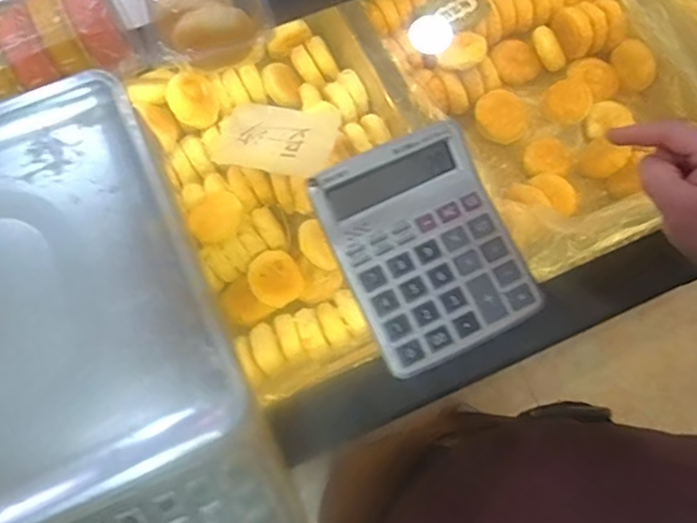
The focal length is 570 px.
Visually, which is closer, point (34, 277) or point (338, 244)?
point (34, 277)

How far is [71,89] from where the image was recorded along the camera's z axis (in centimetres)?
37.0

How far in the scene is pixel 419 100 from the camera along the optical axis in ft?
2.345

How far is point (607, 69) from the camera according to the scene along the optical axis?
807 mm

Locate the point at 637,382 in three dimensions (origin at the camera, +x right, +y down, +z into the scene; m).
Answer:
(0.744, 0.310, 1.496)

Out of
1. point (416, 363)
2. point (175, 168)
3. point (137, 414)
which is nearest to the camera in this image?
point (137, 414)

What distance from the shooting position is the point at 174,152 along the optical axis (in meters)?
0.718

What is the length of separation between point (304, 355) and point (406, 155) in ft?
0.946

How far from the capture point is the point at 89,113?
369 millimetres

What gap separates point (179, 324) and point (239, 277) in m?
0.369

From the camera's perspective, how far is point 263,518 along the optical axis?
0.349m

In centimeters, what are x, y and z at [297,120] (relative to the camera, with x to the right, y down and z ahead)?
(-6.2, -17.4, 70.2)

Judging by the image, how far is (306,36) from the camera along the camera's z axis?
2.558 feet

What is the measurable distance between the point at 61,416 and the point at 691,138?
44.5cm

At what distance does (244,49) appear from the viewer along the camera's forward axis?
1.577ft

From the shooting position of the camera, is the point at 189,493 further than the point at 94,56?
No

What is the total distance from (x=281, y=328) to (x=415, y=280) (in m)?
0.253

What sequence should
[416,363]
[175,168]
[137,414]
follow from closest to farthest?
1. [137,414]
2. [416,363]
3. [175,168]

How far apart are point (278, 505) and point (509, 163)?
57.6 centimetres

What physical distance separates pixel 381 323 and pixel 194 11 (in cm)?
29.0

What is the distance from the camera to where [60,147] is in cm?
36.9

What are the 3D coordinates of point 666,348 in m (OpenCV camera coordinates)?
(0.819, 0.222, 1.497)
